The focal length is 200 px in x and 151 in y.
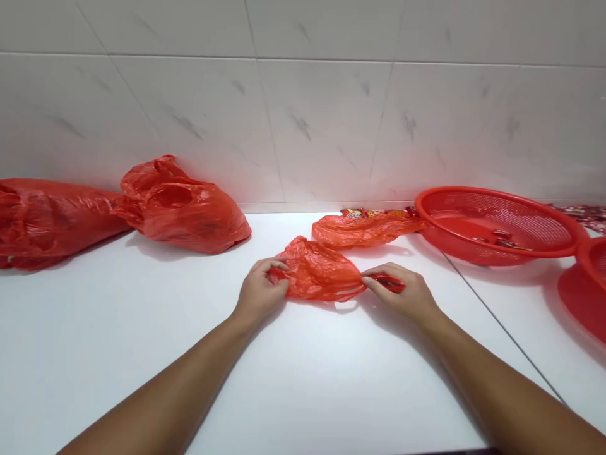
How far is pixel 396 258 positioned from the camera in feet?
1.500

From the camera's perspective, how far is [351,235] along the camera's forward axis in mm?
542

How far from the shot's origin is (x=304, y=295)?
374 mm

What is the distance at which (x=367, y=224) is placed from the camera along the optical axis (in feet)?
1.787

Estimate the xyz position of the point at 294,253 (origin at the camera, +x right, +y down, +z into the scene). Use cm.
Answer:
(-1.7, 7.8, 45.2)

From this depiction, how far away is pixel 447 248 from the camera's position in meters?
0.462

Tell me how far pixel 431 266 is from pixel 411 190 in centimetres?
31.3

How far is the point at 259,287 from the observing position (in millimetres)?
335

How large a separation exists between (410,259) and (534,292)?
0.833 ft

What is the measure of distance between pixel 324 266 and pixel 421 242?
0.944 ft

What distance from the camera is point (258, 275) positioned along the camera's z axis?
0.354 m

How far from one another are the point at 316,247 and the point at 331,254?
47 millimetres

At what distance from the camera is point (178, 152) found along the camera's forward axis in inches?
20.89

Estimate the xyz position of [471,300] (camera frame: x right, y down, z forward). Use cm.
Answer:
(33.5, 19.2, 35.4)

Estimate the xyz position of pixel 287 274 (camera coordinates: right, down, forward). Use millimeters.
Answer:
(-29, 129, 421)

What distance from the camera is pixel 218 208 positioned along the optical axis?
1.529 ft

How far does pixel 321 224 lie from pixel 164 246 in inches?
16.12
